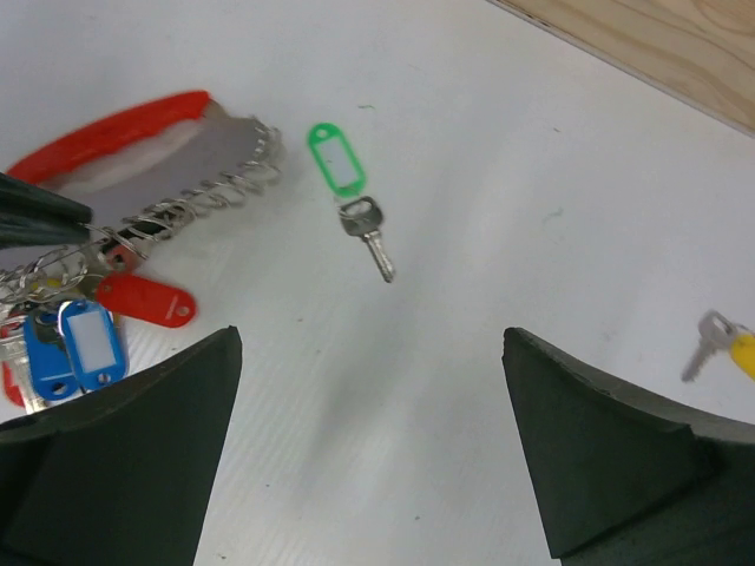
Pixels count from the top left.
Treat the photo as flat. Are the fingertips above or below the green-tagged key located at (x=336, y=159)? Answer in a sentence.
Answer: In the photo, the fingertips are below the green-tagged key located at (x=336, y=159).
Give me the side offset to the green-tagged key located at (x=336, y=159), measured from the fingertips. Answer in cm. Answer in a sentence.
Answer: Lining my fingers up with the green-tagged key located at (x=336, y=159) takes a sideways move of 2.2 centimeters left.
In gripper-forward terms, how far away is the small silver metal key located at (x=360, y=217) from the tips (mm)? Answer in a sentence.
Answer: The small silver metal key located at (x=360, y=217) lies ahead of the gripper tips, along the gripper axis, by 120 millimeters.
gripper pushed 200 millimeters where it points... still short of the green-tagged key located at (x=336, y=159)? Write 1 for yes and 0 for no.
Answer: 0
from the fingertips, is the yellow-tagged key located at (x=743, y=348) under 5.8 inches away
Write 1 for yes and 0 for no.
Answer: 0
